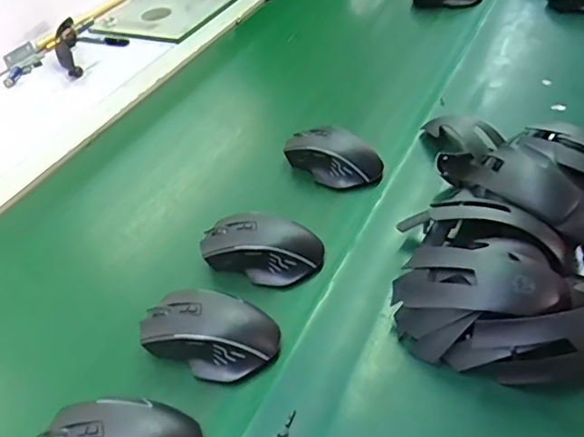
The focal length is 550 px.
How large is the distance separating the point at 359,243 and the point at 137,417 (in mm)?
256

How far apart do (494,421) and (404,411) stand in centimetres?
6.4

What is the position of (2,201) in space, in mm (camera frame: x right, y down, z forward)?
(-343, -20, 650)

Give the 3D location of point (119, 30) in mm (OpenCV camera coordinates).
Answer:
(-304, -331, 964)

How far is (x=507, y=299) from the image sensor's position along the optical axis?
38.3cm

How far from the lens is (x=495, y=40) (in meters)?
0.79

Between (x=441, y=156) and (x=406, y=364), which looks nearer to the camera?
(x=406, y=364)

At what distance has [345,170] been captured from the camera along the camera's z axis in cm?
59.5

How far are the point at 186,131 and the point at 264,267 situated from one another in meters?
0.29

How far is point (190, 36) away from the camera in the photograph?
920 millimetres

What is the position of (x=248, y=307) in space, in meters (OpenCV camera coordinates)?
(-0.036, 0.074, 0.460)

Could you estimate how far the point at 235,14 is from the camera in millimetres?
978

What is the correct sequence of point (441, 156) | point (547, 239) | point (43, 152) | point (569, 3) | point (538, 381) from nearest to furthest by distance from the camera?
point (538, 381) < point (547, 239) < point (441, 156) < point (43, 152) < point (569, 3)

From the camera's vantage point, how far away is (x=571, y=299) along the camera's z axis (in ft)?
1.28

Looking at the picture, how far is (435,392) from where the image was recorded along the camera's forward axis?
412mm

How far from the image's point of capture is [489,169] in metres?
0.50

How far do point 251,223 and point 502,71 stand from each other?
1.347 feet

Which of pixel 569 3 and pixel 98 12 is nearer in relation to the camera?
pixel 569 3

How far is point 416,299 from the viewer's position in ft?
1.39

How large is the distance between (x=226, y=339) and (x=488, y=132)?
0.36 metres

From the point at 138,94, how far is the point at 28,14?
0.33 metres

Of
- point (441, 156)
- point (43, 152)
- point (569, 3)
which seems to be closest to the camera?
point (441, 156)

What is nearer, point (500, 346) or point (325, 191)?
point (500, 346)
